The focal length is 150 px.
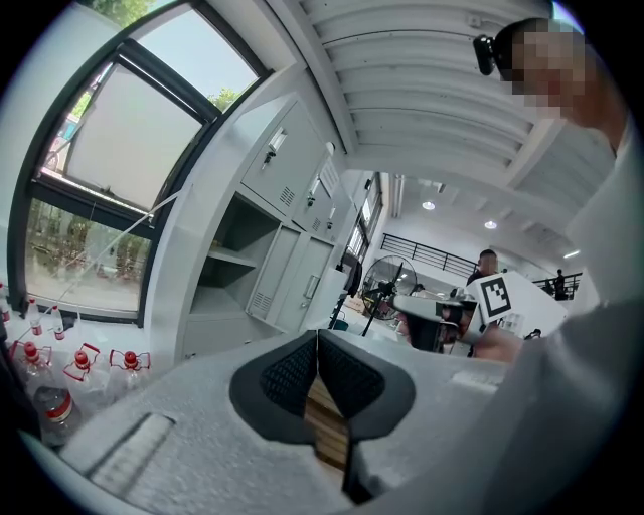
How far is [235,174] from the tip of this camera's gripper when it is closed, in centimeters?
48.8

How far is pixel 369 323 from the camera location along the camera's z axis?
179.4 cm

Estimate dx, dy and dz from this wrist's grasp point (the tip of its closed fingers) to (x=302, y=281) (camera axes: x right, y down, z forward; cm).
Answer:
(-8.4, 5.1, 50.2)

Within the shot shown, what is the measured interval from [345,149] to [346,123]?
0.38 metres

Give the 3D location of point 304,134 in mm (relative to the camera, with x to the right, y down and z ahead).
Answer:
(-71, -520, 546)

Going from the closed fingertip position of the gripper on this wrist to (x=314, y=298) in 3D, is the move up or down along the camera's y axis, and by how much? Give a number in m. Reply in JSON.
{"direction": "down", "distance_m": 0.120}

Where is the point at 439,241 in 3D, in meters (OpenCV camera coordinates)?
(5.021, -0.584, 5.494)

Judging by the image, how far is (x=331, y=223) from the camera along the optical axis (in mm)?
972

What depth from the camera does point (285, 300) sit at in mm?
598

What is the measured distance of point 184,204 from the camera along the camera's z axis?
546 mm

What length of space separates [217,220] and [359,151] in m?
2.04

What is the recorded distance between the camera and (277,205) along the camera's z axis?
57.4 centimetres

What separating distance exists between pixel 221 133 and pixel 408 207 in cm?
714.3

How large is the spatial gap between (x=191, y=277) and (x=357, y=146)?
2230mm

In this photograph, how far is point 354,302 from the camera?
4.17 metres

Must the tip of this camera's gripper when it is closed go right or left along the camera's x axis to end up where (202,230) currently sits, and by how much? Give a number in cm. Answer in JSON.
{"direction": "left", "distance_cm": 36.1}

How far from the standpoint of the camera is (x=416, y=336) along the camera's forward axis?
223 millimetres

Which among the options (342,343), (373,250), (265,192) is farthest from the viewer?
(373,250)

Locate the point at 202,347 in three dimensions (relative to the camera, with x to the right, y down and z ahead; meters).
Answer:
(-0.442, 0.345, 0.432)

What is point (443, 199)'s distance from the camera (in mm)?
4584

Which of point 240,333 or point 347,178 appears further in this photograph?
point 347,178

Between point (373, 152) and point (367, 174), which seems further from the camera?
point (367, 174)

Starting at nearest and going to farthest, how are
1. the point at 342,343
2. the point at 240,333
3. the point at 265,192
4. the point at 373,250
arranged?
1. the point at 342,343
2. the point at 265,192
3. the point at 240,333
4. the point at 373,250

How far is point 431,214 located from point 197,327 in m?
7.53

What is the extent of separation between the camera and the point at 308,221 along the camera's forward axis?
0.79 metres

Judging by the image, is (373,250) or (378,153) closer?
(378,153)

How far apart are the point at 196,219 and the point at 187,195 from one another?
29.7cm
